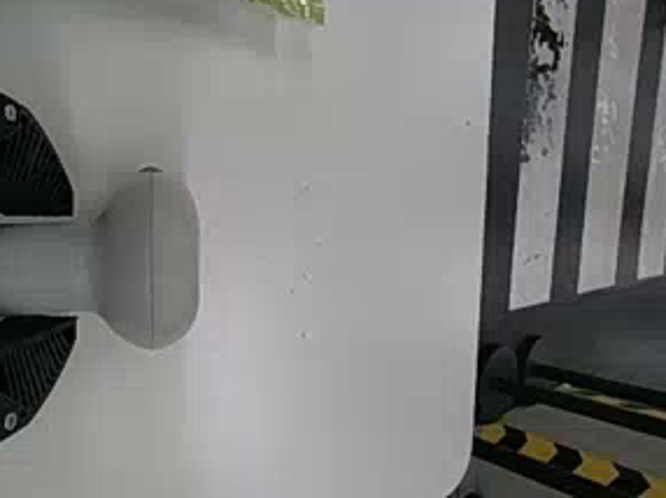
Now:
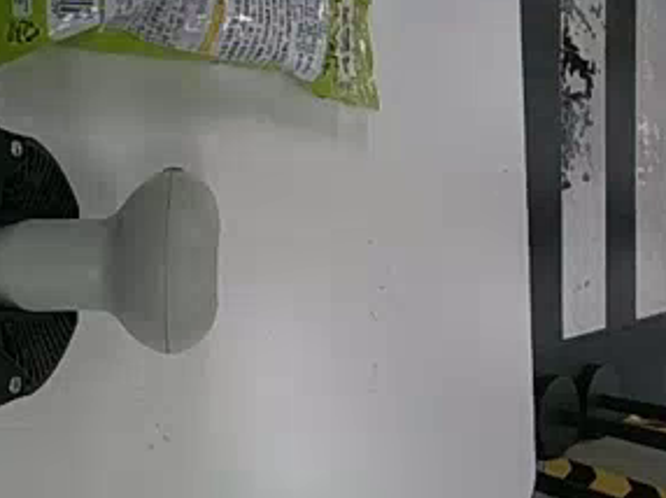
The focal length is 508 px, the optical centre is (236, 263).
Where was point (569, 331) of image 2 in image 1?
[515, 303]
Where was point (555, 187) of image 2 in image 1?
[514, 158]
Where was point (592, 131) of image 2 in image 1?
[555, 105]
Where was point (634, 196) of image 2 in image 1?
[587, 174]
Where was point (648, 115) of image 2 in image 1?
[608, 93]
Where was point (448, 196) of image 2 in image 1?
[401, 145]
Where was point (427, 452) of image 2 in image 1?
[358, 430]
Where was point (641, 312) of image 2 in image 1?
[582, 287]
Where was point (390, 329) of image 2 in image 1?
[323, 293]
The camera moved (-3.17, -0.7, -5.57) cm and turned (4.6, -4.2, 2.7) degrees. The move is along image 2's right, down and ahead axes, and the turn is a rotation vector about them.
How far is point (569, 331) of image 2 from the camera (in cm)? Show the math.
Match in image 1: (515, 303)
Lens distortion: small
Without the rotation = (515, 303) rotated by (-4.6, 4.2, -2.7) degrees = (571, 332)
Parallax in x = 571 - 569 = 2 px, too small to triangulate
Estimated depth: about 208.8 cm
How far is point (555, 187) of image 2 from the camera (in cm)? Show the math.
Match in image 1: (514, 158)
Lens distortion: small
Without the rotation = (514, 158) rotated by (-4.6, 4.2, -2.7) degrees = (555, 182)
Parallax in y = 182 - 187 = -5 px, too small to triangulate
Estimated depth: about 200.6 cm
